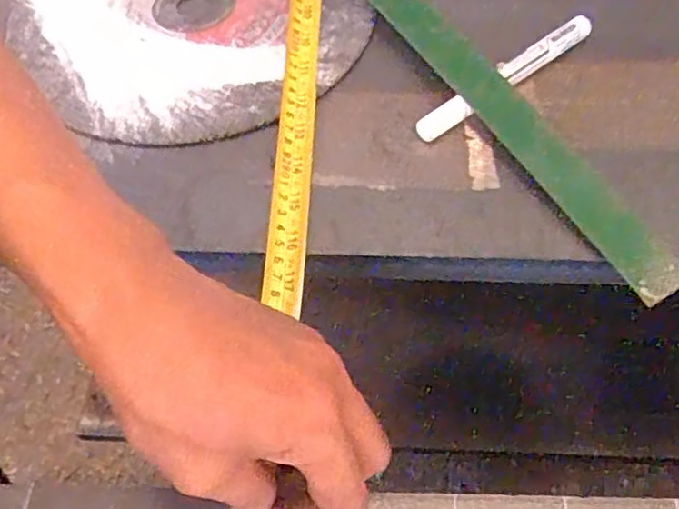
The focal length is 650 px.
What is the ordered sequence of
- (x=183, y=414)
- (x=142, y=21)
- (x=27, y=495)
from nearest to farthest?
(x=183, y=414) → (x=27, y=495) → (x=142, y=21)

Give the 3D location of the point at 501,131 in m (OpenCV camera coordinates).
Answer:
(0.099, -0.075, 0.392)

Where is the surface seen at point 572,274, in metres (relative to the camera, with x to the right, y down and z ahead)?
(0.128, 0.011, 0.353)

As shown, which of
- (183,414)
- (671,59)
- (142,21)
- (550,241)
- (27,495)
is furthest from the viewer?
(142,21)

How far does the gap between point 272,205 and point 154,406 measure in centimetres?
16.6

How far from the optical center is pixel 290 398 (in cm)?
23.7

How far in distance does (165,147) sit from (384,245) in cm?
15.3

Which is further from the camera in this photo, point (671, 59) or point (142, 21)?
point (142, 21)

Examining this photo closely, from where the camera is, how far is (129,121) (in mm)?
413

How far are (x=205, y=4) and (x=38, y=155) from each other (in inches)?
10.43

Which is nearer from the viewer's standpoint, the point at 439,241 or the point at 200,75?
the point at 439,241

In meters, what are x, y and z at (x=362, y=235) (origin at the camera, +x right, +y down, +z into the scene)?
(0.013, -0.010, 0.358)

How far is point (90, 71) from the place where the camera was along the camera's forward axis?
44.2cm

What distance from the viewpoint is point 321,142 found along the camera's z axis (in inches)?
15.87

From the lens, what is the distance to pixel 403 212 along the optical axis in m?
0.366

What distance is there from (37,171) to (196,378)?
0.308 feet

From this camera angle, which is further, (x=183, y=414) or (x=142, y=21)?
(x=142, y=21)

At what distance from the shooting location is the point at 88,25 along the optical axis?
46.4 centimetres

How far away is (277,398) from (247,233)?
0.151 metres

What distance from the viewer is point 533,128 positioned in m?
0.380

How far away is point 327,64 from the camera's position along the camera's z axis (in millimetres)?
432

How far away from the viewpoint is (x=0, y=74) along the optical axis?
0.251 meters

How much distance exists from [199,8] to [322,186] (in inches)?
7.08
